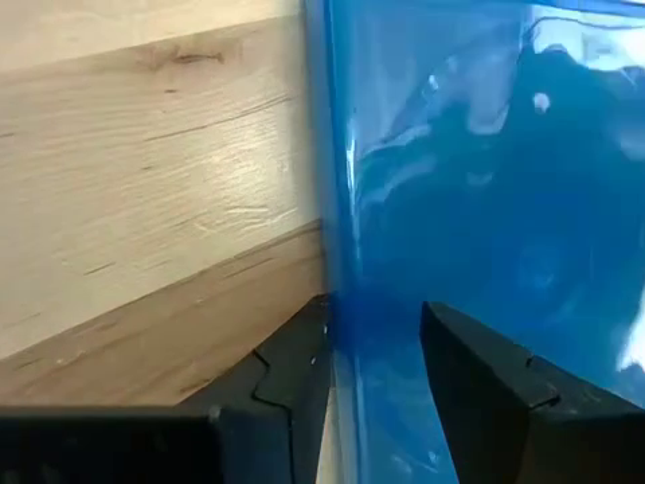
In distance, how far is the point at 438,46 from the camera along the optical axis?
102 mm

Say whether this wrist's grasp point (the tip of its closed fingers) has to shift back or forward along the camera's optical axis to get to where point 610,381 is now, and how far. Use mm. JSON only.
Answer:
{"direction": "forward", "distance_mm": 25}

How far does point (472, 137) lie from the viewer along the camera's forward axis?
0.356ft

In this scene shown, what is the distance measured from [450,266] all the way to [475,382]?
41 millimetres

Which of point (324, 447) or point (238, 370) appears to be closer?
point (238, 370)

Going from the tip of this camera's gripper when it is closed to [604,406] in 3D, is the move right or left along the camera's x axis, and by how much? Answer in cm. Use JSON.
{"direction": "right", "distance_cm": 2.3}

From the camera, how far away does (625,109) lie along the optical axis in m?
0.126

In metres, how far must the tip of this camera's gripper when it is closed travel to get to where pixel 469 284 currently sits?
0.025

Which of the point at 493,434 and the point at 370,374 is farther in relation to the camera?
the point at 370,374

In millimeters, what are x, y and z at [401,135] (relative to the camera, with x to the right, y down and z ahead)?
(19, -25, 101)

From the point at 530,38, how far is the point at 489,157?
0.034 m

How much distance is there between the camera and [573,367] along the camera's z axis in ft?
0.421

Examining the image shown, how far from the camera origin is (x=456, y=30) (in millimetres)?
103

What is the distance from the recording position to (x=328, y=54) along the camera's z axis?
0.093 metres

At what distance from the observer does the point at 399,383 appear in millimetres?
106

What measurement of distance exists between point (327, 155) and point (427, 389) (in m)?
0.064

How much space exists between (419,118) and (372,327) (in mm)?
51

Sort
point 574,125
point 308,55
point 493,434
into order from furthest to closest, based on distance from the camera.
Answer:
point 574,125
point 308,55
point 493,434

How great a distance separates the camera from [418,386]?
0.355ft

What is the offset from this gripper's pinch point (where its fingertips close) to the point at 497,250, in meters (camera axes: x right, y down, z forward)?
(0.031, -0.018, 0.006)

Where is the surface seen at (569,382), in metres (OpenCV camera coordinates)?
(0.037, 0.021, 0.063)

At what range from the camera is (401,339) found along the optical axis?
0.105m

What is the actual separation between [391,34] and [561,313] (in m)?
0.092

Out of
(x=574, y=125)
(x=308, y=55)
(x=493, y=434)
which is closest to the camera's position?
(x=493, y=434)

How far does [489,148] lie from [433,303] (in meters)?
0.043

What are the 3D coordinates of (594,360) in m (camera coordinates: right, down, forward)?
(0.085, 0.037, 0.130)
